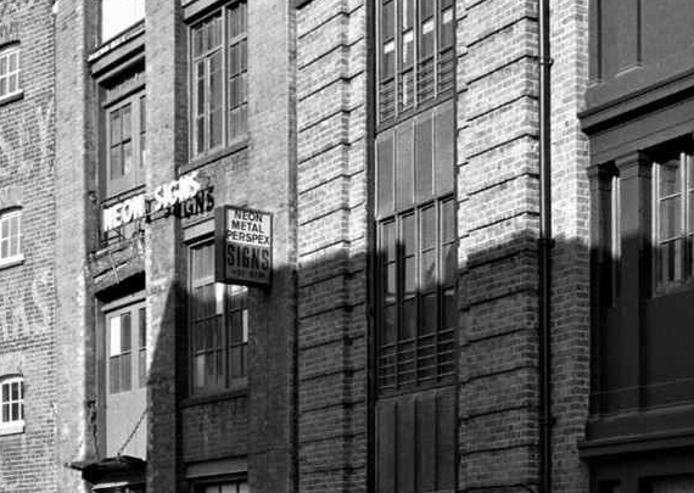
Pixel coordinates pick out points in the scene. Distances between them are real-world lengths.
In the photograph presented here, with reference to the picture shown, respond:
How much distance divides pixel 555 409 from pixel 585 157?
2817 millimetres

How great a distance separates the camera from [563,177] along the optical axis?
851 inches

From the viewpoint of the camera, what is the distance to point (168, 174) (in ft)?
98.9

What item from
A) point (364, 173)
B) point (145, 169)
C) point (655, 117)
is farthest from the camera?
point (145, 169)

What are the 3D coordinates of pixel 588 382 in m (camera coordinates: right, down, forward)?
(2.65, 1.50, 21.30)

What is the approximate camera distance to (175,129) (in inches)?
1178

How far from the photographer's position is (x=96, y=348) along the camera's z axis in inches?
1270

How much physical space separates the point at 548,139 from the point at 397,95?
370 cm

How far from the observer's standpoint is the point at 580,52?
21542 mm

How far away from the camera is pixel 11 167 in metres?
34.6

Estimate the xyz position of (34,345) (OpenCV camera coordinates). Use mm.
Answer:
(-5425, 1713, 33723)

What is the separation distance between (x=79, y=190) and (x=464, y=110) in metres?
11.2

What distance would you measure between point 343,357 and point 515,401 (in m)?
4.15

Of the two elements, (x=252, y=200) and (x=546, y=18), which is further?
(x=252, y=200)

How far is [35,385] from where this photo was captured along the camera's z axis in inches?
1320

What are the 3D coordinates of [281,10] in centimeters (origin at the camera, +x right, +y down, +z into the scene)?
(-92, -333, 2737)

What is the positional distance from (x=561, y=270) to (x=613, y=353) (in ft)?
3.68

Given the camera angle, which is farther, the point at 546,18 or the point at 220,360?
the point at 220,360

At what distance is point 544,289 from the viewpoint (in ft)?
71.2

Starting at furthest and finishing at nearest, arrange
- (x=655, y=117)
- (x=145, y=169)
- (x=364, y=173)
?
1. (x=145, y=169)
2. (x=364, y=173)
3. (x=655, y=117)

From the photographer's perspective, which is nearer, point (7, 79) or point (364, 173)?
point (364, 173)

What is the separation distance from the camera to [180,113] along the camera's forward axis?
30.1 meters

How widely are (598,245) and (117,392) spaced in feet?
41.0
